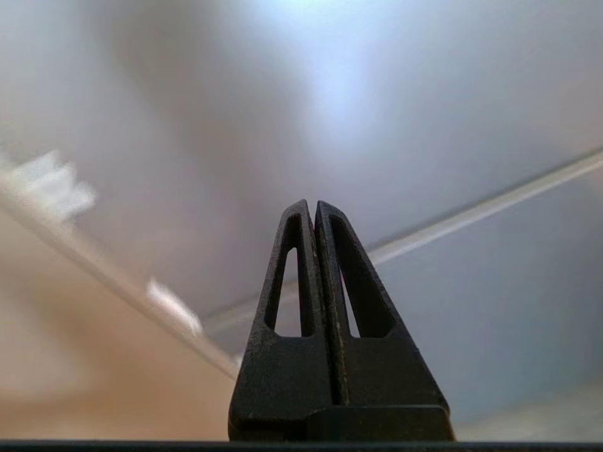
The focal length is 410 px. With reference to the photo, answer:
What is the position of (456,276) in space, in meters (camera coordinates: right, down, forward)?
(0.200, 0.066, 0.544)

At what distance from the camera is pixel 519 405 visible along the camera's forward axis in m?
0.977

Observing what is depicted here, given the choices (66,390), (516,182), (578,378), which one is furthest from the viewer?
(578,378)

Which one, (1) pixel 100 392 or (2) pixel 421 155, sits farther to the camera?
(1) pixel 100 392

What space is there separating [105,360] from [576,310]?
2.546ft

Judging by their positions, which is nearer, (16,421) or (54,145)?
(54,145)

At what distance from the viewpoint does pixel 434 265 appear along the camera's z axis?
0.517 metres

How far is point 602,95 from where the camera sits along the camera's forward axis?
398 millimetres

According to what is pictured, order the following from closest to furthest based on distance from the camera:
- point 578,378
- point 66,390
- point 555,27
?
point 555,27 → point 66,390 → point 578,378

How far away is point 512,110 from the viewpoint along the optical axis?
1.269 feet

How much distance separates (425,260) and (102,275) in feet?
1.346

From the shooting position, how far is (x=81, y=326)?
57.4 centimetres

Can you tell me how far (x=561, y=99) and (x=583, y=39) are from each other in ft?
0.180

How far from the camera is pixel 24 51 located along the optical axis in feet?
1.014

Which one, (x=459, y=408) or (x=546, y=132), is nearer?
(x=546, y=132)

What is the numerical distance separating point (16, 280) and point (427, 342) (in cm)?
58.8

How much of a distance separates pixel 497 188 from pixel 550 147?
63 millimetres

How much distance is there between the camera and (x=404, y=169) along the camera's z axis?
411 millimetres

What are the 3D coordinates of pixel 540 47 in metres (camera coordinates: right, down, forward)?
(0.196, -0.147, 0.347)

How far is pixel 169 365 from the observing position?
0.702m

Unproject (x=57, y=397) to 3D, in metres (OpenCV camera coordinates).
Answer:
(-0.426, 0.299, 0.683)

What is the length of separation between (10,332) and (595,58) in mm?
746

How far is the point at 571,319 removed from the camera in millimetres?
713
